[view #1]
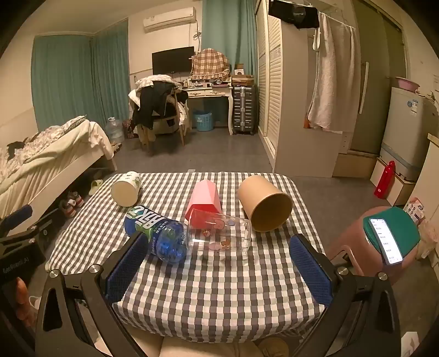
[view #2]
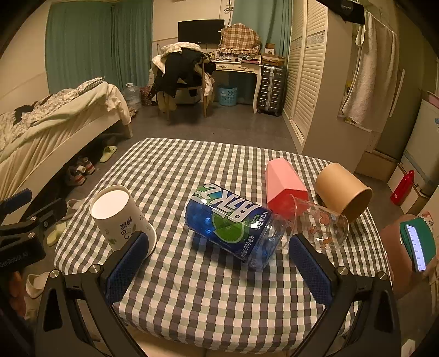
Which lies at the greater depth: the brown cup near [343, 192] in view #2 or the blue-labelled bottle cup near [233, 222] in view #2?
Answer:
The brown cup, it's more distant.
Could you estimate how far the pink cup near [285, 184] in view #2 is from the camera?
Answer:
0.22 m, roughly.
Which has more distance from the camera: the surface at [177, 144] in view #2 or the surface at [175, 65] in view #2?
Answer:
The surface at [175, 65] in view #2.
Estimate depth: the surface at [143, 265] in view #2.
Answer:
The camera is 0.18 m from the surface at [143, 265] in view #2.
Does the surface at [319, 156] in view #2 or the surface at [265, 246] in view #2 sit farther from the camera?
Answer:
I'd go with the surface at [319, 156] in view #2.
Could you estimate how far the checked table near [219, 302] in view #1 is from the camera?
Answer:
The camera is 0.19 m from the checked table near [219, 302] in view #1.
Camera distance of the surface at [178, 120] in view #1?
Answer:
Somewhere near 1.83 m.
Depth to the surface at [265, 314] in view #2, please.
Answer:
0.14 m, roughly.
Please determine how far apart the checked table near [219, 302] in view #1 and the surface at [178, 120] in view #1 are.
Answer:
Roughly 1.93 m in a straight line.
